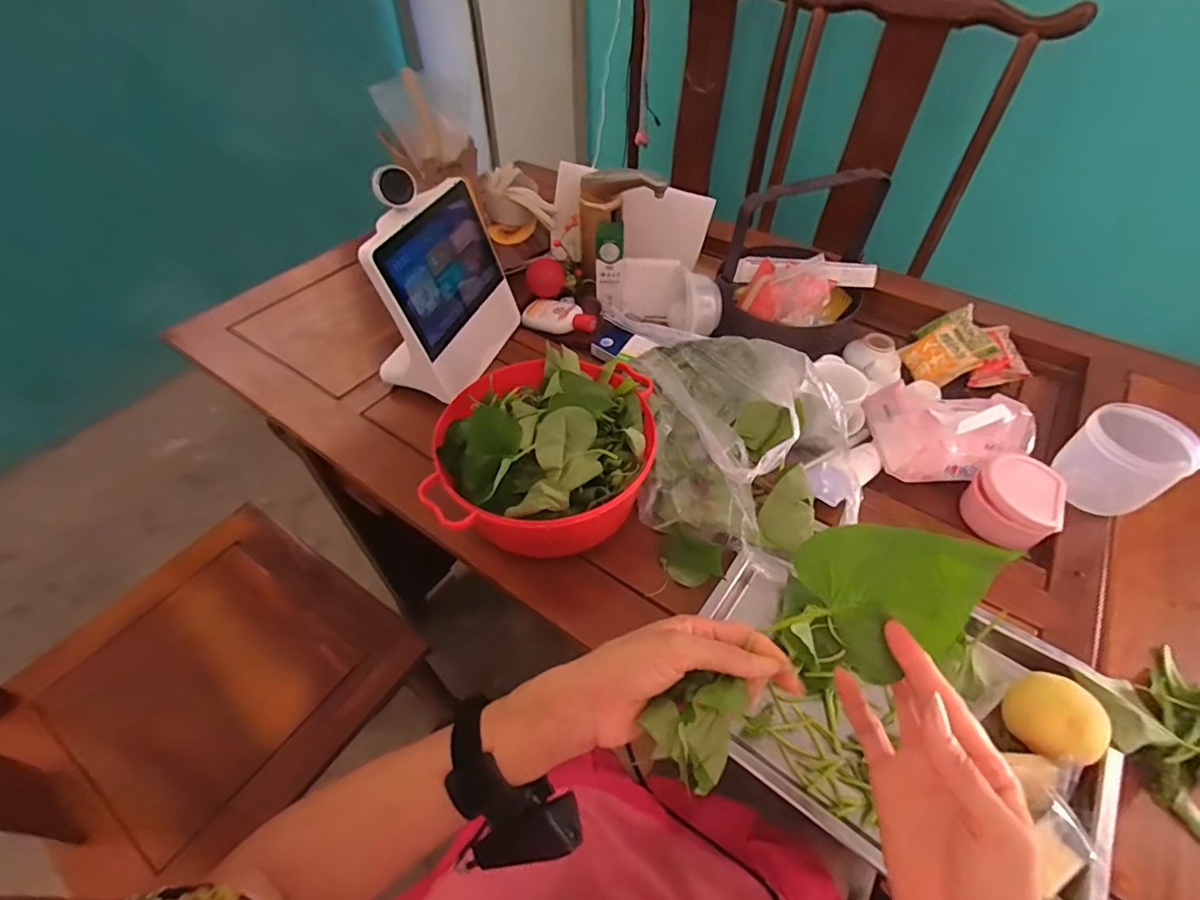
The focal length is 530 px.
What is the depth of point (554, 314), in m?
0.80
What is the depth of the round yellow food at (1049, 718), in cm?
41.0
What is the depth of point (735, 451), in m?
0.49
